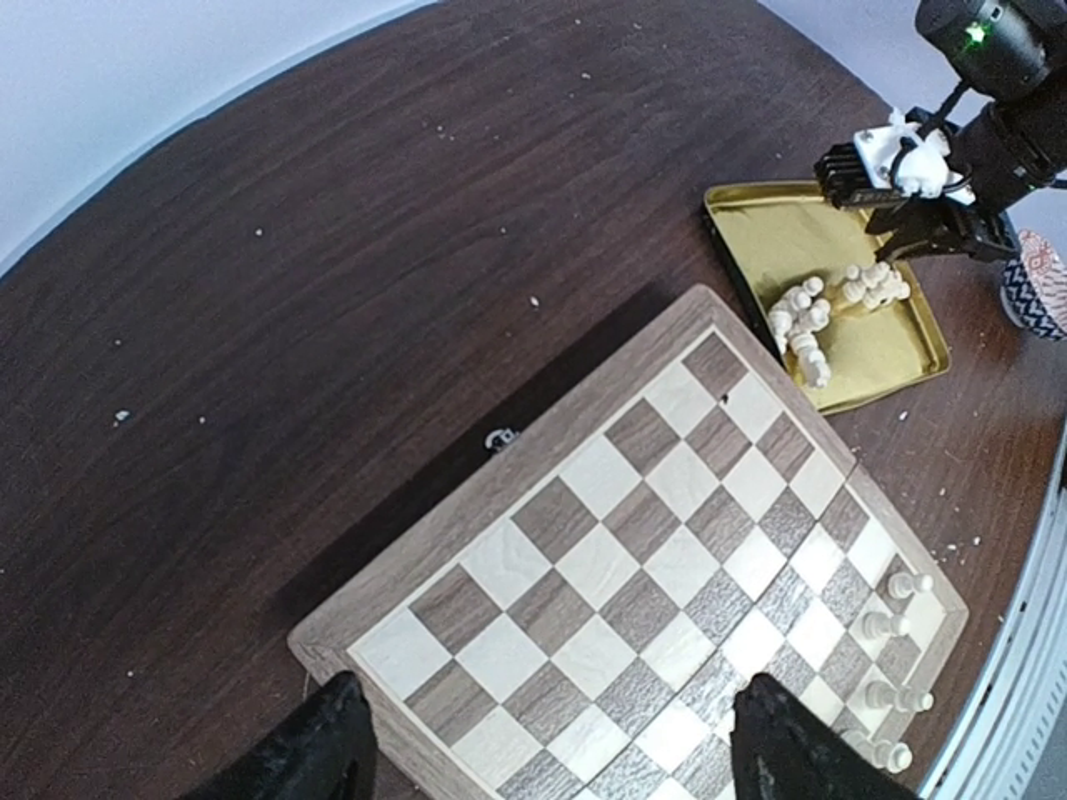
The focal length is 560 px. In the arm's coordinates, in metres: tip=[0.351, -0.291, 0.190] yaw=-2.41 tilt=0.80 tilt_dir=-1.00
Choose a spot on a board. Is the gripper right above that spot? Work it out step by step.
Board: pixel (679, 537)
Spot straight below the gripper: (498, 656)
Offset right in the image ≈ 0.086 m
Offset up in the image ≈ 0.056 m
Image right, in the arm's axes = (cos(yaw), sin(yaw)) = (cos(-2.41), sin(-2.41)) = (-0.744, -0.668)
Image up, in the arm's axes = (-sin(yaw), cos(yaw)) = (0.668, -0.744)
Move = offset right * image right + offset up * image up = 0.086 * (-0.744, -0.668) + 0.056 * (0.668, -0.744) = (-0.027, -0.099) m
Goal = tip + move = (0.351, -0.291) + (-0.027, -0.099) = (0.324, -0.390) m
Distance to move = sqrt((-0.027)^2 + (-0.099)^2) = 0.103 m
Lined up (within 0.02 m)? 0.103 >= 0.02, so no
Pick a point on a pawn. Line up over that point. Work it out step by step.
Pawn: pixel (906, 584)
Spot straight below the gripper: (498, 656)
Offset right in the image ≈ 0.235 m
Offset up in the image ≈ 0.023 m
Image right, in the arm's axes = (cos(yaw), sin(yaw)) = (cos(-2.41), sin(-2.41)) = (-0.744, -0.668)
Image up, in the arm's axes = (-sin(yaw), cos(yaw)) = (0.668, -0.744)
Move = offset right * image right + offset up * image up = 0.235 * (-0.744, -0.668) + 0.023 * (0.668, -0.744) = (-0.159, -0.174) m
Goal = tip + move = (0.351, -0.291) + (-0.159, -0.174) = (0.192, -0.465) m
Distance to move = sqrt((-0.159)^2 + (-0.174)^2) = 0.236 m
Lined up before the move (within 0.02 m)? 0.236 >= 0.02, so no
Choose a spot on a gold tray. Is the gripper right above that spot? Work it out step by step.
Gold tray: pixel (779, 234)
Spot straight below the gripper: (498, 656)
Offset right in the image ≈ 0.195 m
Offset up in the image ≈ 0.276 m
Image right, in the arm's axes = (cos(yaw), sin(yaw)) = (cos(-2.41), sin(-2.41)) = (-0.744, -0.668)
Image up, in the arm's axes = (-sin(yaw), cos(yaw)) = (0.668, -0.744)
Move = offset right * image right + offset up * image up = 0.195 * (-0.744, -0.668) + 0.276 * (0.668, -0.744) = (0.039, -0.336) m
Goal = tip + move = (0.351, -0.291) + (0.039, -0.336) = (0.390, -0.627) m
Distance to move = sqrt(0.039^2 + (-0.336)^2) = 0.338 m
Lined up (within 0.02 m)? 0.338 >= 0.02, so no
